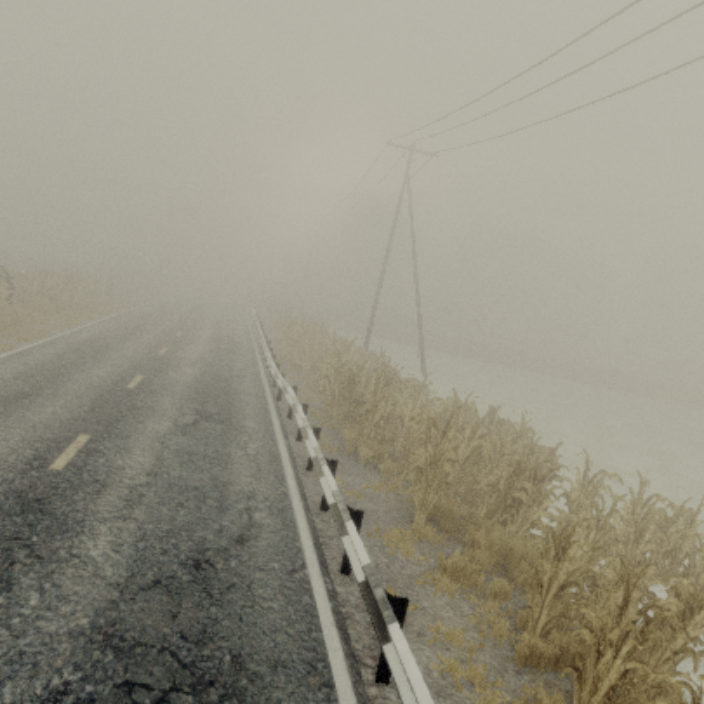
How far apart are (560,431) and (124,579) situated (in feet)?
79.0

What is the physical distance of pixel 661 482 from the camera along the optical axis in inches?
785

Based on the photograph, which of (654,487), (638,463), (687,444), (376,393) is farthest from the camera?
(687,444)

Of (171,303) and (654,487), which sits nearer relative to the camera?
(654,487)

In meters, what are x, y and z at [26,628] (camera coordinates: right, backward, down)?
(-2.79, -4.49, 2.38)

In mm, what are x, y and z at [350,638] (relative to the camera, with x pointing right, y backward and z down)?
(-22, -5678, 3072)

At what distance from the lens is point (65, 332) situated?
20.3 m

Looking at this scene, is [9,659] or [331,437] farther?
[331,437]

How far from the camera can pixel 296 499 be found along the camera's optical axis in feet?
29.3

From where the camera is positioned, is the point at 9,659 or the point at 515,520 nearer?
the point at 9,659

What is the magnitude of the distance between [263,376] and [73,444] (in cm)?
1093

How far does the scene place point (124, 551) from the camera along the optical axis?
6036mm

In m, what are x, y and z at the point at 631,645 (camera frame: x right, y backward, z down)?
(2.44, -4.71, 2.58)

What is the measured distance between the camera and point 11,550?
18.3 feet

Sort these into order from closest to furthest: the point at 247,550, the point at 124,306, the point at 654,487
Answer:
the point at 247,550
the point at 654,487
the point at 124,306

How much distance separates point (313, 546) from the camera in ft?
24.4

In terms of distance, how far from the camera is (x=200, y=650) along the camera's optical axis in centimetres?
473
